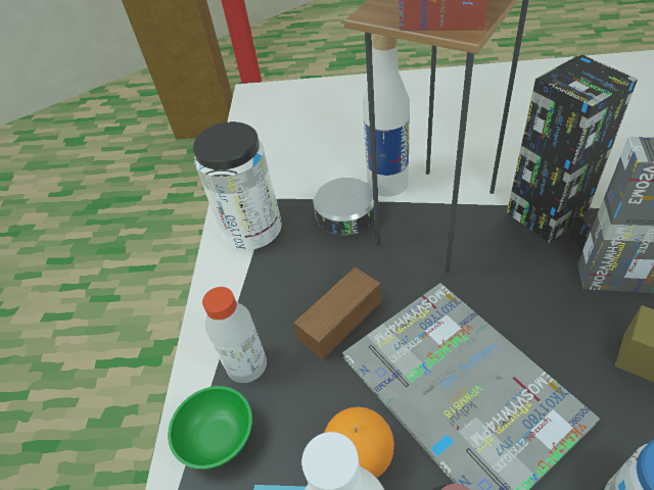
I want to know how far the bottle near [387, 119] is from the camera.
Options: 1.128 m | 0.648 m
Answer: 0.648 m
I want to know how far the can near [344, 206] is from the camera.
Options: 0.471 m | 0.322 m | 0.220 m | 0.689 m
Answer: 0.689 m
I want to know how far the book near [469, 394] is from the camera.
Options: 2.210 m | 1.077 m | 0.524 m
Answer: 0.524 m
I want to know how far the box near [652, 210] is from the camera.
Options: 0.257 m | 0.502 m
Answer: 0.502 m
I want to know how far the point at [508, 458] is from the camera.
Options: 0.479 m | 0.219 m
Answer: 0.479 m
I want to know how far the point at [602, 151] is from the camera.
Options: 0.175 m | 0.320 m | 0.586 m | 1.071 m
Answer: 0.586 m
